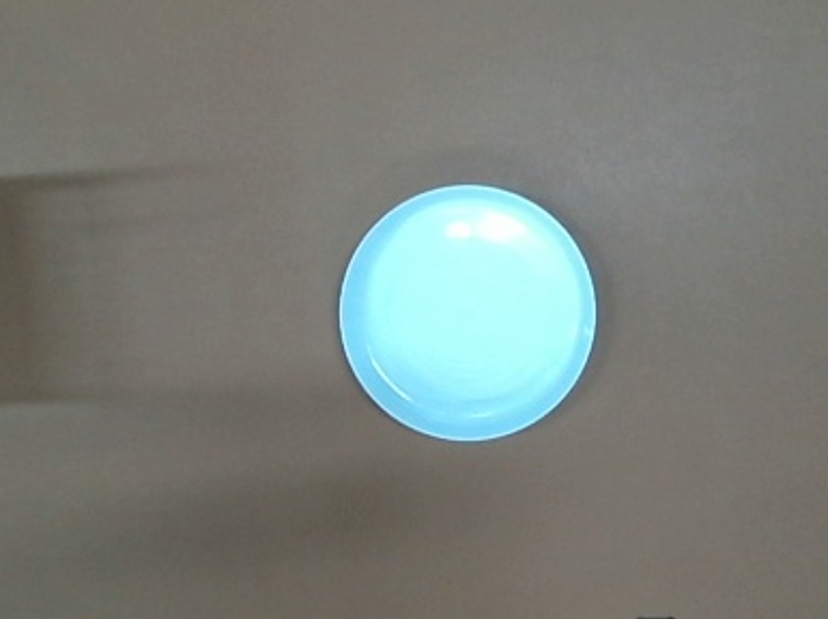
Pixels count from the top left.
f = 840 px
pale blue round plate position in the image - (467, 314)
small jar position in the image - Not in the image.
